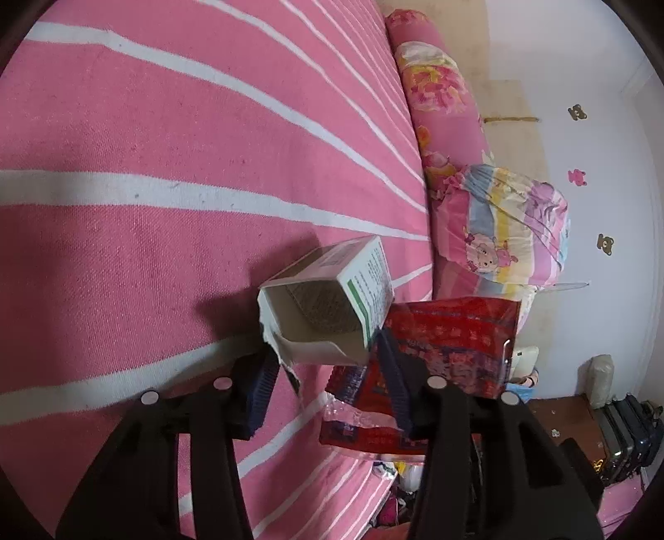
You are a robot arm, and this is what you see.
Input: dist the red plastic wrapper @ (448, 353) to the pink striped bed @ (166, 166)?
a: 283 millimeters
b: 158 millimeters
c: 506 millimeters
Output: b
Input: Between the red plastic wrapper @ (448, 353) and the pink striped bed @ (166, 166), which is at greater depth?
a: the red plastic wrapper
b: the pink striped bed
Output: a
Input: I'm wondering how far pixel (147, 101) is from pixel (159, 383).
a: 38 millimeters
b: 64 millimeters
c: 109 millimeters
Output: c
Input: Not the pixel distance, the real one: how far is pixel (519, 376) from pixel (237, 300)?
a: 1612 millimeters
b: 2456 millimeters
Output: a
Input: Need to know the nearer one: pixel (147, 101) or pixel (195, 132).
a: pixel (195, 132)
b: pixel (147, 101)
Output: b
